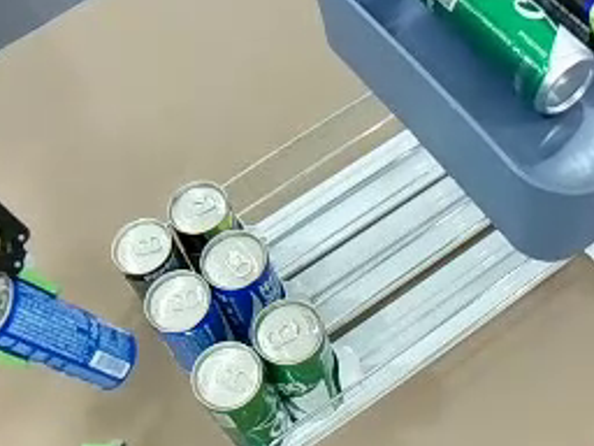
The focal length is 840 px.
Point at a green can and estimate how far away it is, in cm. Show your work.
Position in the image: (233, 389)
Edge pixels: (217, 419), (266, 376)
Size in the image = sqrt((266 - 217)^2 + (419 - 376)^2) = 65 px
Real size ≈ 4.7 cm
Depth = focal length * real size / size in the image = 840 * 4.7 / 65 = 60.7 cm
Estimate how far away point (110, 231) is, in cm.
82.9
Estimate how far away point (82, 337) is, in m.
0.591
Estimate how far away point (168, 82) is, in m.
0.923
